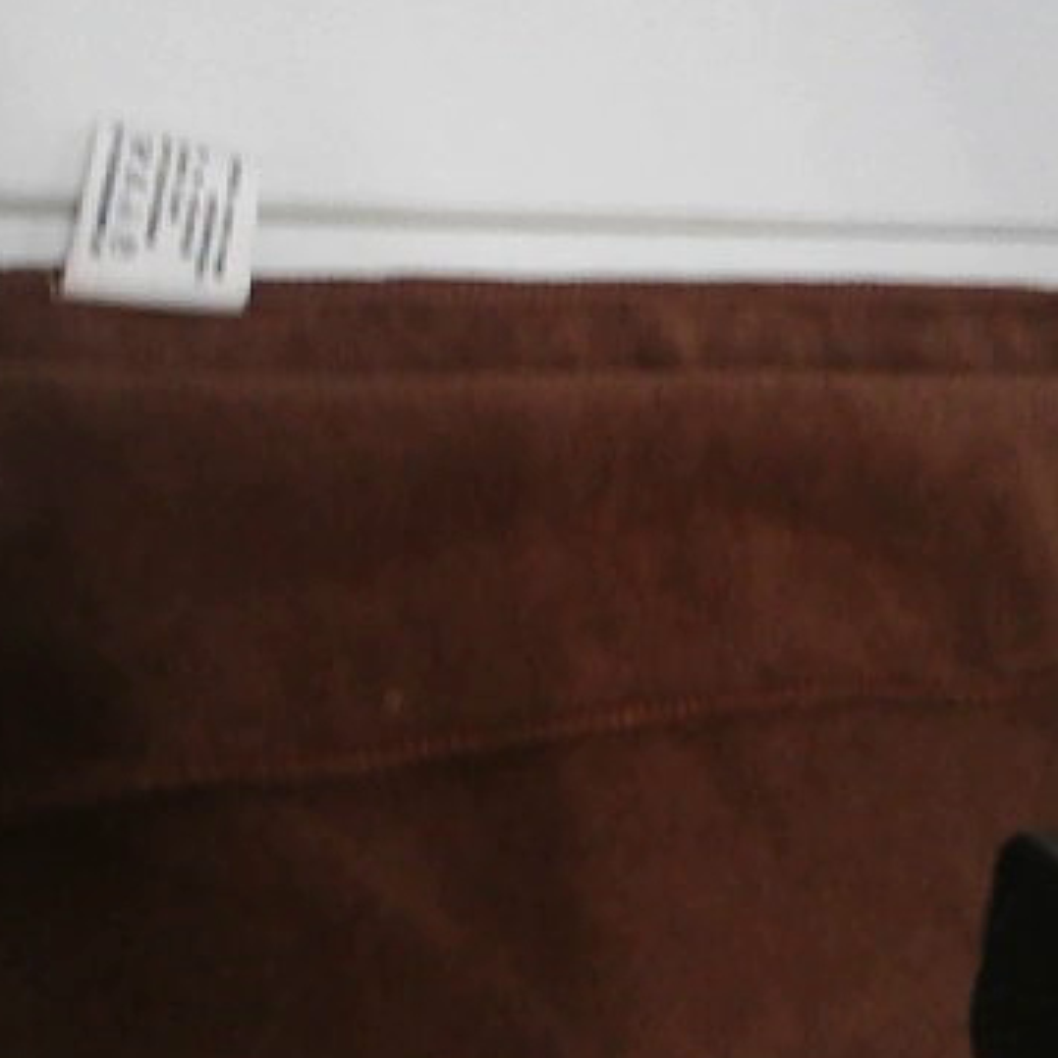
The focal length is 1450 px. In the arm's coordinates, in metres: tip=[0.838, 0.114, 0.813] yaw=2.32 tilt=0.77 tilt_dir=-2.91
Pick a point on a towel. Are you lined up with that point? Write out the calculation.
Towel: pixel (481, 806)
Spot straight below the gripper: (159, 957)
Gap right in the image ~ 0.048 m
Gap up in the image ~ 0.022 m
Image right, in the arm's axes = (cos(yaw), sin(yaw)) = (cos(2.32), sin(2.32)) = (-0.681, 0.732)
Image up, in the arm's axes = (-sin(yaw), cos(yaw)) = (-0.732, -0.681)
Move = gap right * image right + gap up * image up = 0.048 * (-0.681, 0.732) + 0.022 * (-0.732, -0.681) = (-0.049, 0.020) m
New position = tip + move = (0.838, 0.114) + (-0.049, 0.020) = (0.789, 0.134) m
Distance to move = sqrt((-0.049)**2 + 0.020**2) = 0.053 m
Lined up (within 0.02 m)? 0.053 >= 0.02, so no
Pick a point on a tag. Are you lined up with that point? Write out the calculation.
Tag: pixel (160, 213)
Spot straight below the gripper: (159, 957)
Gap right in the image ~ -0.007 m
Gap up in the image ~ 0.108 m
Image right, in the arm's axes = (cos(yaw), sin(yaw)) = (cos(2.32), sin(2.32)) = (-0.681, 0.732)
Image up, in the arm's axes = (-sin(yaw), cos(yaw)) = (-0.732, -0.681)
Move = gap right * image right + gap up * image up = -0.007 * (-0.681, 0.732) + 0.108 * (-0.732, -0.681) = (-0.074, -0.079) m
New position = tip + move = (0.838, 0.114) + (-0.074, -0.079) = (0.764, 0.035) m
Distance to move = sqrt((-0.074)**2 + (-0.079)**2) = 0.108 m
Lined up (within 0.02 m)? 0.108 >= 0.02, so no
